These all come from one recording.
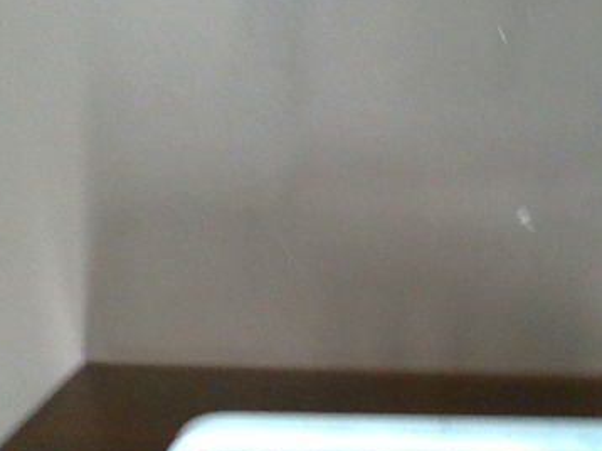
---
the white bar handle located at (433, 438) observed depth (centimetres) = 19.8
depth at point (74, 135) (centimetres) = 33.7
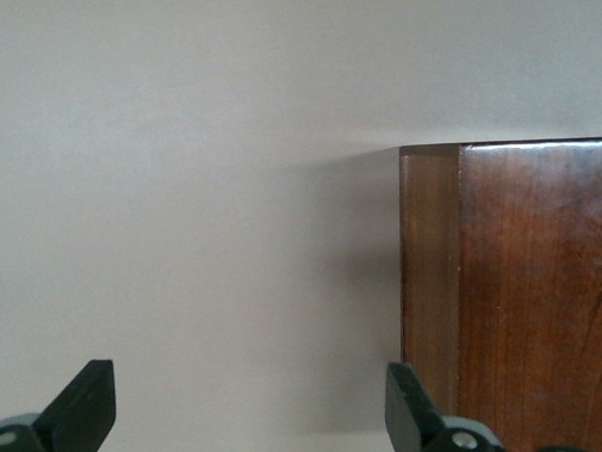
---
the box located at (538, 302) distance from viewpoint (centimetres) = 43.8
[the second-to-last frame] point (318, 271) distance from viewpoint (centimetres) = 34.3
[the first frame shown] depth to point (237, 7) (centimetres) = 31.9
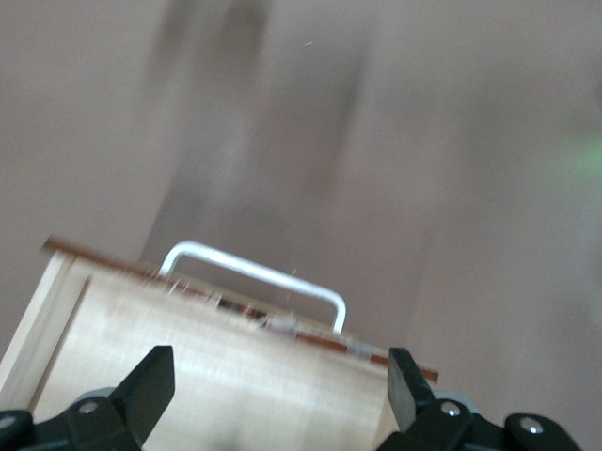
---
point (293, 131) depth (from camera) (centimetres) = 49.0
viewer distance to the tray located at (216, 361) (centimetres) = 34.2
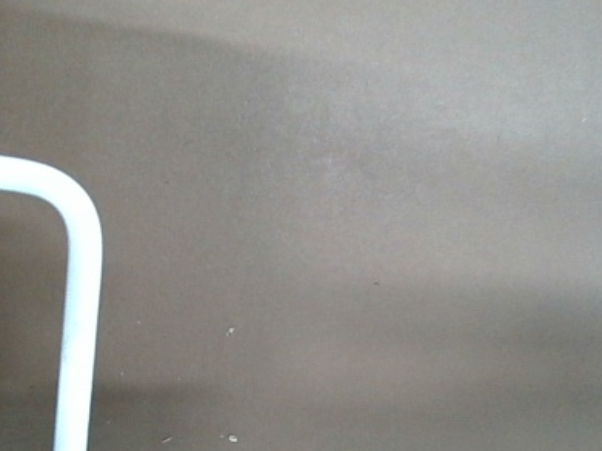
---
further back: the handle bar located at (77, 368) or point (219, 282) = point (219, 282)
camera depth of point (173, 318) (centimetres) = 28.0
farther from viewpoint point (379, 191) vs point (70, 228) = point (379, 191)
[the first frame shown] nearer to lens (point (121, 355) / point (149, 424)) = point (149, 424)
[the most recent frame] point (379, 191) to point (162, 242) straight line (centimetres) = 10.9
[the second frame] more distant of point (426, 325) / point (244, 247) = point (244, 247)
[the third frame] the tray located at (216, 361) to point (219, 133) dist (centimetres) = 28.8
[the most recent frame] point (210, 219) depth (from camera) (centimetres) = 28.3
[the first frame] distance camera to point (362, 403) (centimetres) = 31.0
